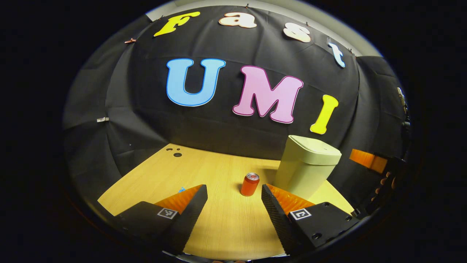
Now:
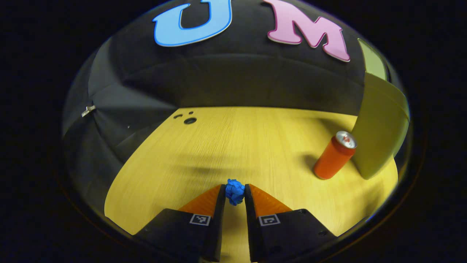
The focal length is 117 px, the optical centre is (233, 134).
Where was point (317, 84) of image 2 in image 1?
[261, 141]
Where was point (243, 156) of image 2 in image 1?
[204, 179]
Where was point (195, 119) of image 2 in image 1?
[180, 154]
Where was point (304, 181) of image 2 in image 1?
[233, 195]
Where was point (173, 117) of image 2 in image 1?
[165, 149]
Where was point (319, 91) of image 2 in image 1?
[263, 145]
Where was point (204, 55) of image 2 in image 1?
[194, 117]
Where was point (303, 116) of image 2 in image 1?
[251, 161]
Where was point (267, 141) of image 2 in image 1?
[219, 174]
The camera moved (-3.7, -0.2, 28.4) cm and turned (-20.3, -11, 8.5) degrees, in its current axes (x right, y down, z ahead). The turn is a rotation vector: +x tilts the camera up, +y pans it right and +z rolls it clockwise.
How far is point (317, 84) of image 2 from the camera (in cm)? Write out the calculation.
In image 1: (261, 141)
Lens distortion: too large to triangulate
Estimated depth ≈ 32.0 cm
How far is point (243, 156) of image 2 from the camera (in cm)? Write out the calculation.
In image 1: (204, 179)
Lens distortion: too large to triangulate
Estimated depth ≈ 28.3 cm
